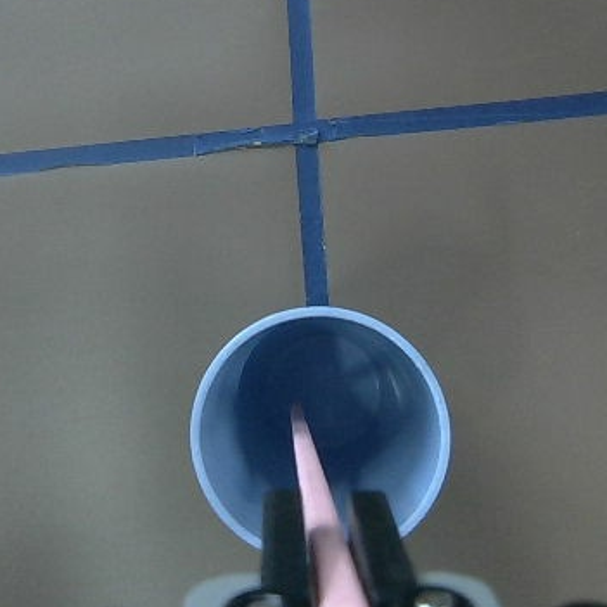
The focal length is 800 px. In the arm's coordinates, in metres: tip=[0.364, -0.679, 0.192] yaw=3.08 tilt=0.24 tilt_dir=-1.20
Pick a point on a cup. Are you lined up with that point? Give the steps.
Cup: pixel (367, 389)
Spot straight below the gripper: (323, 540)
Offset right in the picture ≈ 0.012 m
Offset up in the picture ≈ 0.018 m
Picture right, in the arm's axes = (cos(yaw), sin(yaw)) = (cos(3.08), sin(3.08)) = (-0.998, 0.062)
Picture up, in the arm's axes = (-sin(yaw), cos(yaw)) = (-0.062, -0.998)
Move = offset right × picture right + offset up × picture up = 0.012 × (-0.998, 0.062) + 0.018 × (-0.062, -0.998) = (-0.013, -0.017) m
New position = tip + move = (0.364, -0.679) + (-0.013, -0.017) = (0.351, -0.696) m
Distance to move = √((-0.013)² + (-0.017)²) = 0.021 m
Lined up (within 0.02 m)? 0.021 ≥ 0.02, so no
